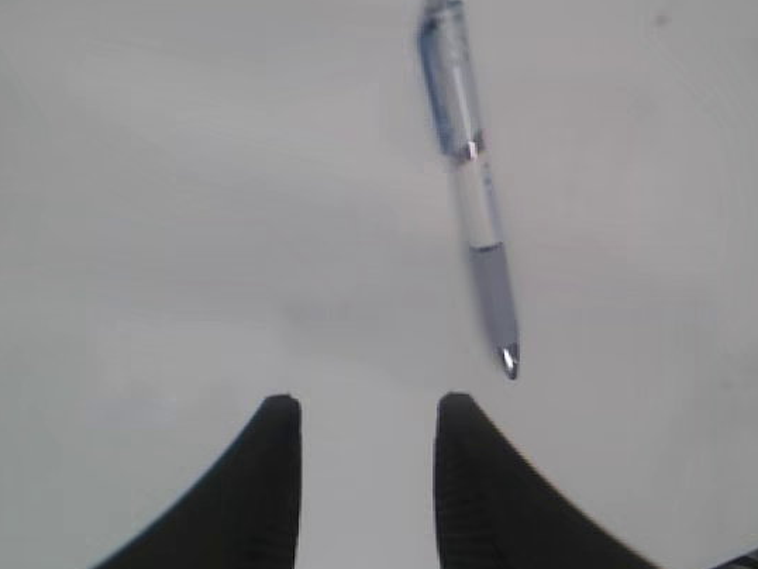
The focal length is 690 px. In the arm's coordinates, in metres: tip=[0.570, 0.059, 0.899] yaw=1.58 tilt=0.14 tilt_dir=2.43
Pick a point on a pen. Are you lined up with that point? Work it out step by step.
Pen: pixel (443, 31)
Spot straight below the gripper: (331, 254)
Error right in the picture ≈ 0.037 m
Error up in the picture ≈ 0.077 m
Picture right, in the arm's axes = (cos(yaw), sin(yaw)) = (cos(1.58), sin(1.58)) = (-0.009, 1.000)
Picture up, in the arm's axes = (-sin(yaw), cos(yaw)) = (-1.000, -0.009)
Move = error right × picture right + error up × picture up = 0.037 × (-0.009, 1.000) + 0.077 × (-1.000, -0.009) = (-0.077, 0.036) m
Goal = tip + move = (0.570, 0.059) + (-0.077, 0.036) = (0.493, 0.095) m
Length of the move = √((-0.077)² + 0.036²) = 0.085 m
Lined up (within 0.02 m)? 0.085 ≥ 0.02, so no
